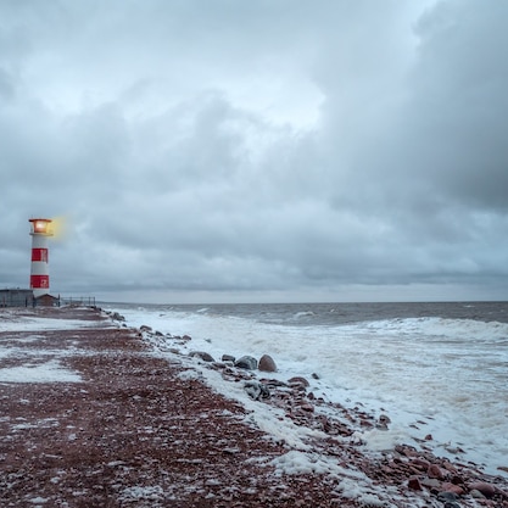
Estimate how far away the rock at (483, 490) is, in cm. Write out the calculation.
Edge pixels: (469, 483), (494, 495)
True size ≈ 34.2 cm
Size in pixels = √((494 − 469)² + (495 − 483)²) = 28 px
Focal length ≈ 450 px
Distance from the camera = focal length × true size ÷ size in pixels = 450 × 34.2 ÷ 28 = 549.6 cm
